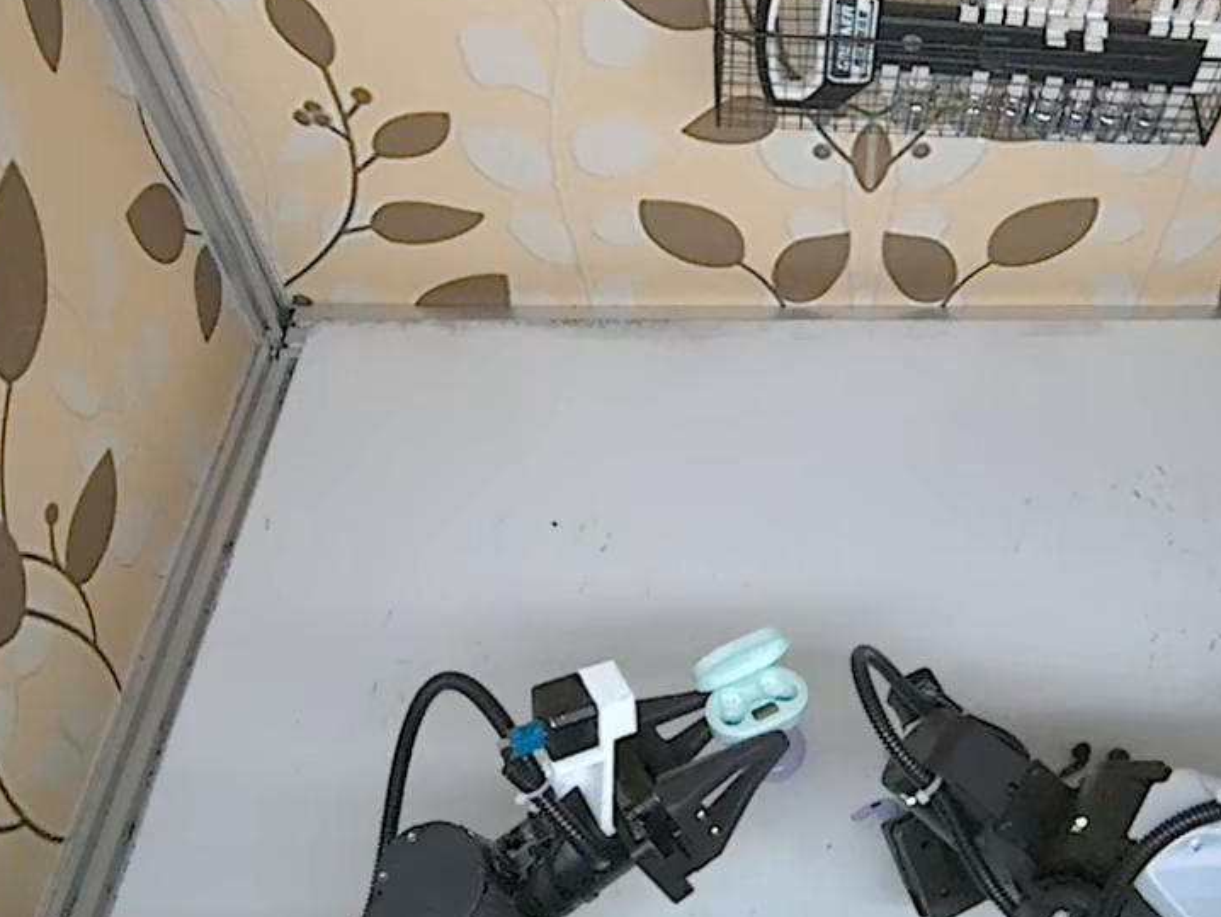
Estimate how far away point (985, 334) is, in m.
1.221
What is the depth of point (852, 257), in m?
1.214
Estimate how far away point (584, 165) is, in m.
1.133
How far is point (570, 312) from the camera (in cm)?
125.1
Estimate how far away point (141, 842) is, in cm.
91.2
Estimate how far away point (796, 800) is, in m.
0.918
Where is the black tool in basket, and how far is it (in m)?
(829, 29), 0.848 m
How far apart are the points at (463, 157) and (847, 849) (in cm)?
67.9
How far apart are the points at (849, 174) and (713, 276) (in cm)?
17.9
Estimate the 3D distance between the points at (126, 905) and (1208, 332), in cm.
103.9
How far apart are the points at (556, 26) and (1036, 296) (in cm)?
52.5
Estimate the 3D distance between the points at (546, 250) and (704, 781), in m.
0.676
